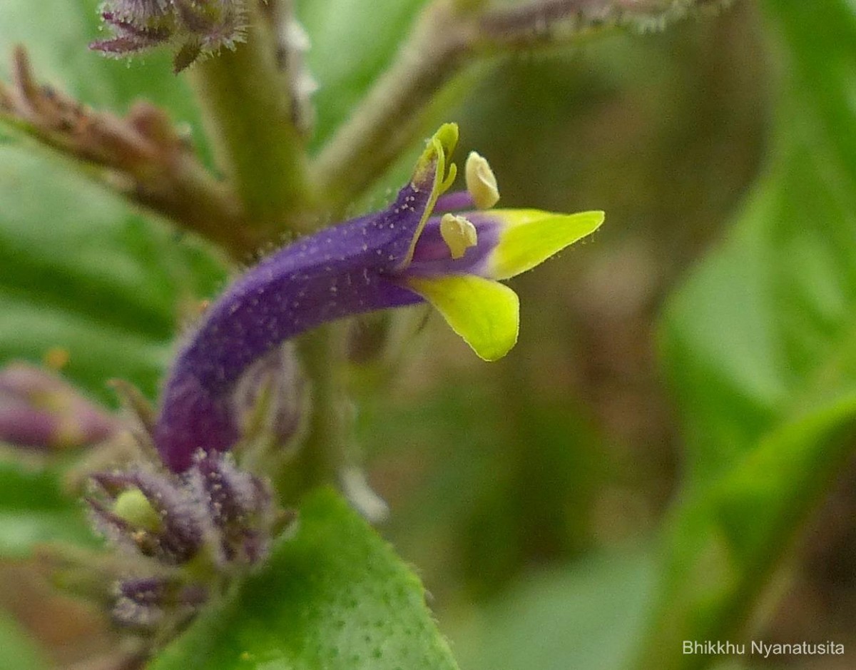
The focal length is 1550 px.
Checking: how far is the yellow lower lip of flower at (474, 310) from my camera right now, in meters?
0.054 meters
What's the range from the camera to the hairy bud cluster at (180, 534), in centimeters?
5.6 centimeters
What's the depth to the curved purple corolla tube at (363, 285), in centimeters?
5.6 centimeters
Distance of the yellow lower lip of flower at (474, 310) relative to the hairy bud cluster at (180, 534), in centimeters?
1.3 centimeters
